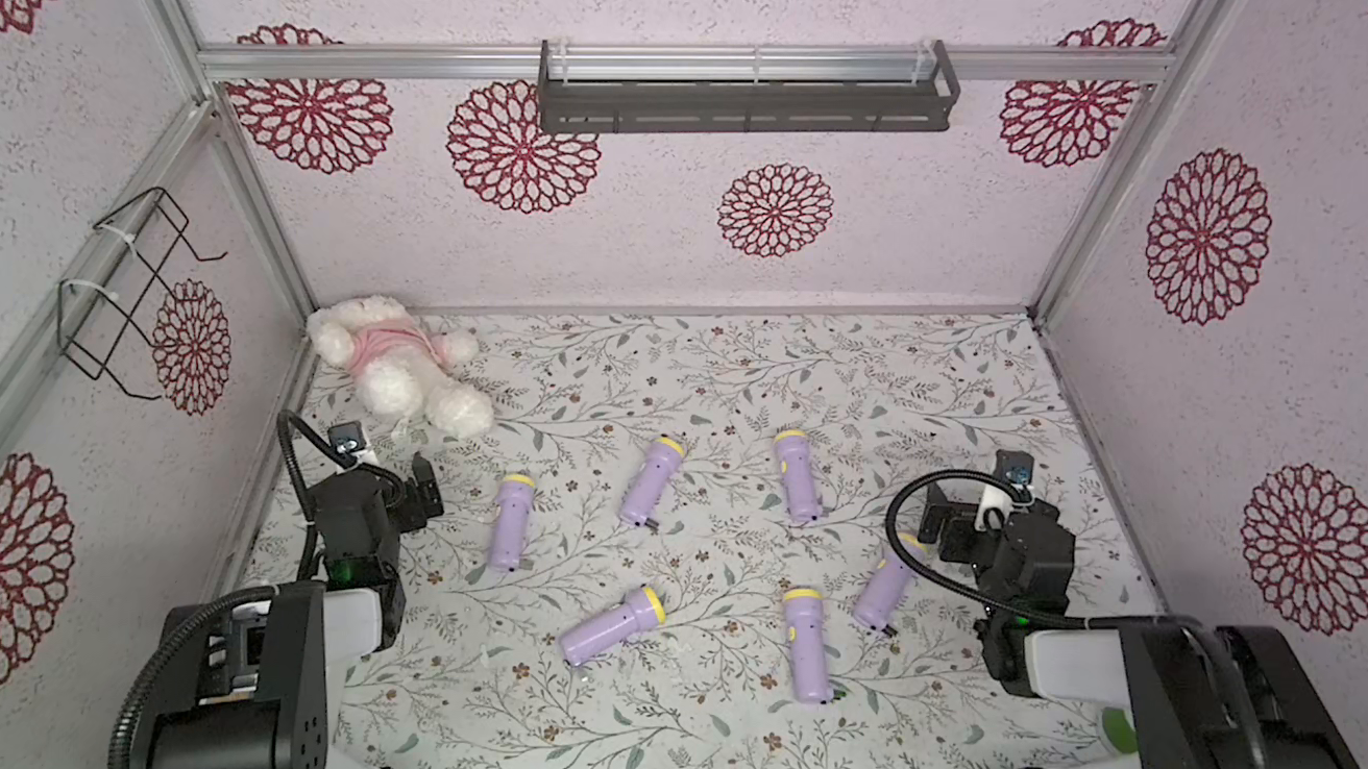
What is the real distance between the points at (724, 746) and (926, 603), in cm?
29.9
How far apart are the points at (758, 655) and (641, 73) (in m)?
0.708
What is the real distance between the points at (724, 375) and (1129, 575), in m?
0.576
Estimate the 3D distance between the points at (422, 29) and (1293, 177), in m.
0.973
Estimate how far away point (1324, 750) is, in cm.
45.0
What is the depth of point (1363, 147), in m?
0.729
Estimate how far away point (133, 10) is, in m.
0.863
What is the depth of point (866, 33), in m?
0.940
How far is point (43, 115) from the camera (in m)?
0.724
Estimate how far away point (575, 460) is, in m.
1.060
